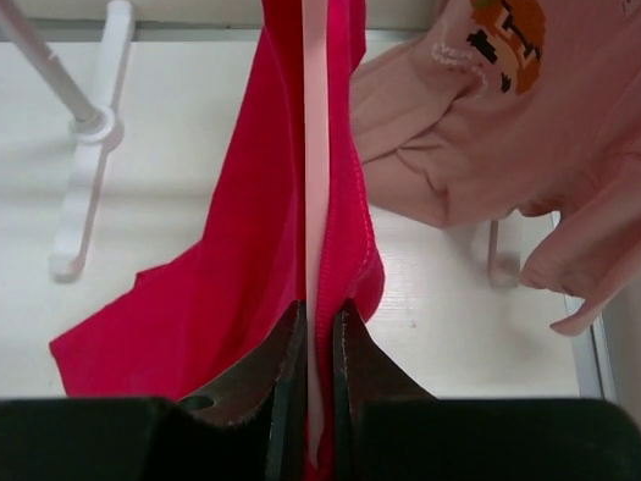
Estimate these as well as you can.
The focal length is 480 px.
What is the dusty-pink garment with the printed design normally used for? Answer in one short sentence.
It is normally worn as clothing on the body.
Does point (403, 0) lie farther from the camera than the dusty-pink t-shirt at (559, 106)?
Yep
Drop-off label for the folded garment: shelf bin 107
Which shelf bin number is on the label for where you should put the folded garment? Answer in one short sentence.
The label says shelf bin 107.
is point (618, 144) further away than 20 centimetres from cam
Yep
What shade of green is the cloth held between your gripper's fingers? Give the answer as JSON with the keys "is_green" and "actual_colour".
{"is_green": false, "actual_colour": "bright pinkish red"}
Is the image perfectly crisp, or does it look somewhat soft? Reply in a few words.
Somewhat soft and slightly blurry.
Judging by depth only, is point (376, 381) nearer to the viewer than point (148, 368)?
Yep
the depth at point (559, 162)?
Maybe 36.3 centimetres.
